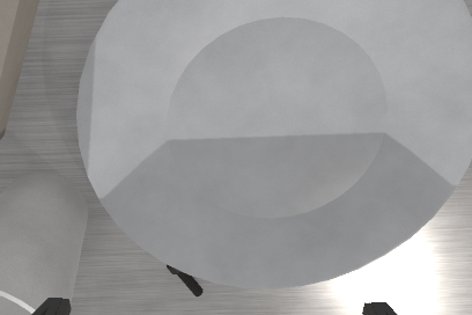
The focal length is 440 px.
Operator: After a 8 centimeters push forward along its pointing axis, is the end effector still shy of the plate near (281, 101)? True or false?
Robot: True.
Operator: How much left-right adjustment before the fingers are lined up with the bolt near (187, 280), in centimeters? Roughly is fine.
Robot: About 2 centimeters left, I think.
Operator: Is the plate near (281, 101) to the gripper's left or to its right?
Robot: Confirmed: right.
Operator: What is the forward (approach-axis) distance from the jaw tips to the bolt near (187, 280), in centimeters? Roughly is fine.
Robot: Roughly 15 centimeters.
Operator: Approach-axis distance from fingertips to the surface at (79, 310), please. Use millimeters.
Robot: 155 millimeters in the pointing direction.
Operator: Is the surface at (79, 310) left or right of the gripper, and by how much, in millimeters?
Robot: 113 millimeters left, roughly.
